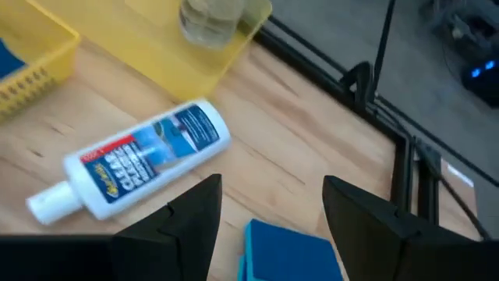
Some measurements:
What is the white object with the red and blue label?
It is a plastic bottle lying on its side.
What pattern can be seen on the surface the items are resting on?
Light wood grain
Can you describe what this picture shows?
A white bottle lies on its side on a light wooden surface, with yellow bins behind it, a blue object in front and black gripper fingers at the bottom edge.
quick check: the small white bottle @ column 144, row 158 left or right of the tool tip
left
